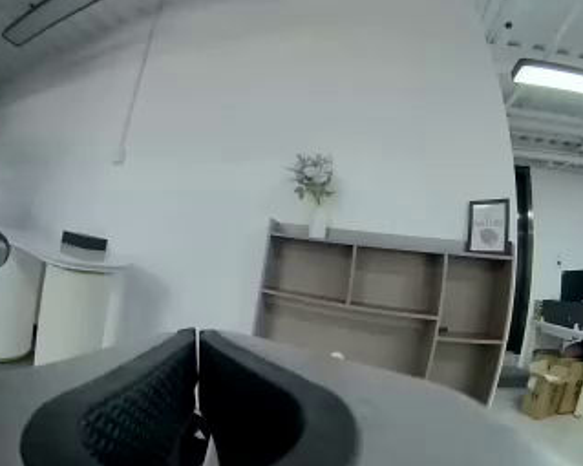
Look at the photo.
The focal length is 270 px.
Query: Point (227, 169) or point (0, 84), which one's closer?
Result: point (227, 169)
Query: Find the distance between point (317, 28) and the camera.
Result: 1.34m
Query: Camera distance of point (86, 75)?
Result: 1.61m
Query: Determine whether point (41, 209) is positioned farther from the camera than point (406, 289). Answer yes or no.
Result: yes
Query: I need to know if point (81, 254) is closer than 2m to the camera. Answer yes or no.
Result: yes
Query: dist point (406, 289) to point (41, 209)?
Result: 2.39m
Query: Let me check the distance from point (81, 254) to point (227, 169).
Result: 0.99m
